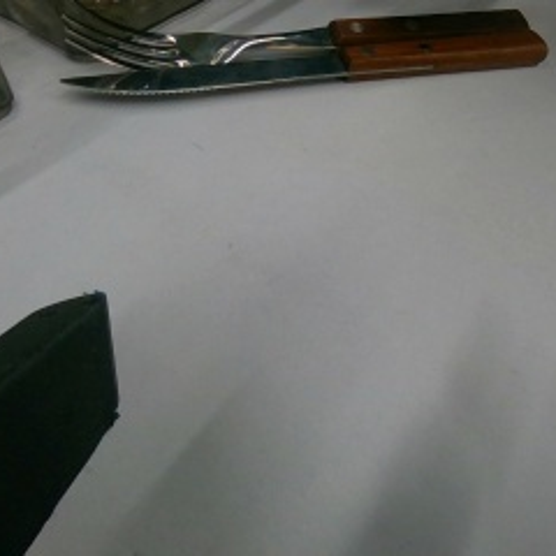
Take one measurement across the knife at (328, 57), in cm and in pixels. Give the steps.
Actual size ~ 20.4 cm
Endpoints: (63, 79), (543, 41)
Size in pixels = sqrt((543 - 63)**2 + (79 - 41)**2) = 482 px
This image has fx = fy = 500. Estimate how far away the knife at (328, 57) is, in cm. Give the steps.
Depth = focal length * actual size / size in pixels = 500 * 20.4 / 482 = 21.2 cm
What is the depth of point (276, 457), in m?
0.118
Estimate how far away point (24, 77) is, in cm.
18.8
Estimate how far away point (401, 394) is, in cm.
13.0
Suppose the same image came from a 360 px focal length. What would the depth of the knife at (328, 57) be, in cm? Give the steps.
Depth = focal length * actual size / size in pixels = 360 * 20.4 / 482 = 15.2 cm
